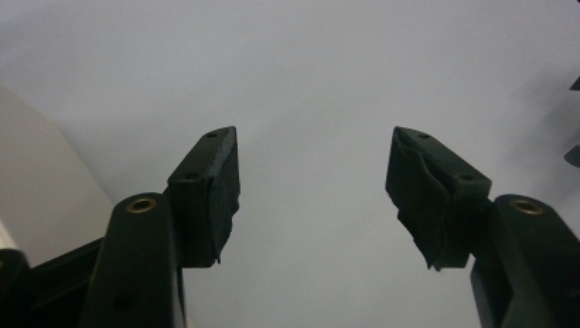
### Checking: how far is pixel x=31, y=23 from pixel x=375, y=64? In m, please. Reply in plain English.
Pixel x=31, y=23 and pixel x=375, y=64 sit about 0.298 metres from each other.

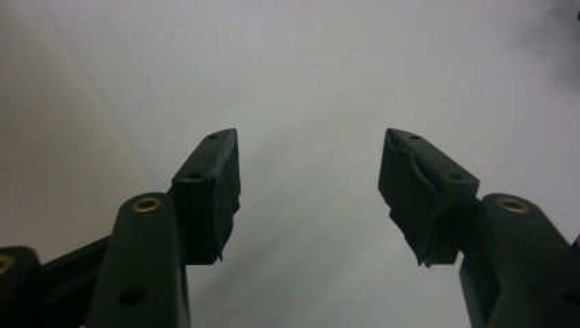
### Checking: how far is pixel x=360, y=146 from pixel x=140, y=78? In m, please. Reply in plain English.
Pixel x=360, y=146 and pixel x=140, y=78 sit about 0.156 metres from each other.

